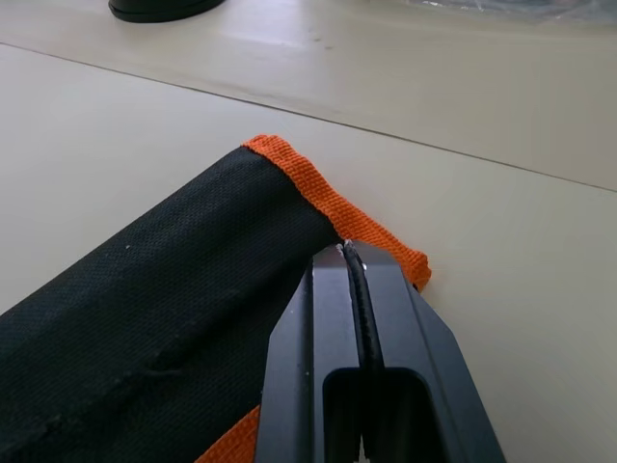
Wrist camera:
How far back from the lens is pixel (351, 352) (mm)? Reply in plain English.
Around 60mm.
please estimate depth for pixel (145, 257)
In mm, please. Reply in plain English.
About 100mm.
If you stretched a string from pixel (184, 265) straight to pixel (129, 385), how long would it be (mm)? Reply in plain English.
Straight line: 31mm.
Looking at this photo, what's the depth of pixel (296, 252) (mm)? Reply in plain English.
It's roughly 107mm from the lens.
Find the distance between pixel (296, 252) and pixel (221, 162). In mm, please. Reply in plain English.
Close to 39mm.
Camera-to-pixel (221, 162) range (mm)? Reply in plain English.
Approximately 120mm.
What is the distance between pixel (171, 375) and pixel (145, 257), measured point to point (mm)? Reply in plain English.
I get 32mm.
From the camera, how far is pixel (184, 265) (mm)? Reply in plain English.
Maybe 100mm.
